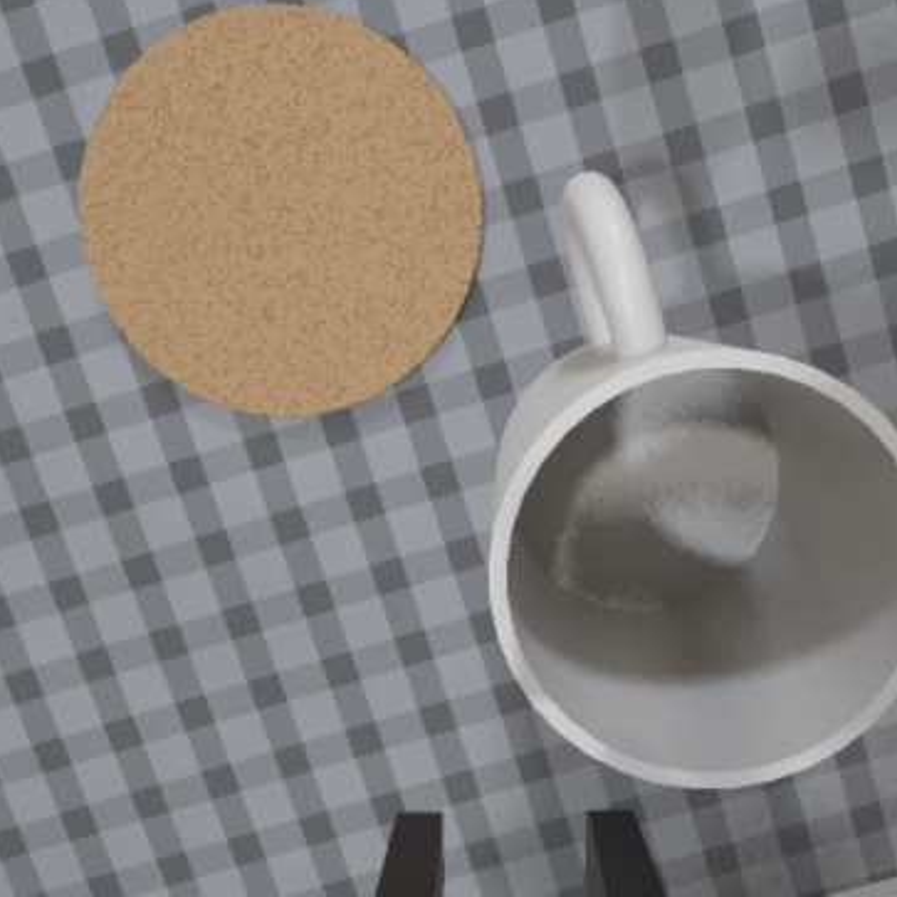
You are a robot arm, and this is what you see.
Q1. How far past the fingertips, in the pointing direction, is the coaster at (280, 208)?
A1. It's 12.6 cm.

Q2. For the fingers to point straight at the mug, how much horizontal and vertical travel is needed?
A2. The move is 5.4 cm right and 0.5 cm up.

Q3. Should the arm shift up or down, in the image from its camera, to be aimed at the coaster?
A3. Move the hand up.

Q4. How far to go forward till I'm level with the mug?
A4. Estimated 12.1 cm.

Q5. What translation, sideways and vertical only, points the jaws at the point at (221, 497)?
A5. Slide 7.6 cm left and 1.5 cm up.

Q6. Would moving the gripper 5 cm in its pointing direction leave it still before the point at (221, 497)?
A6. yes

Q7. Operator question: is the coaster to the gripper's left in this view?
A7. yes

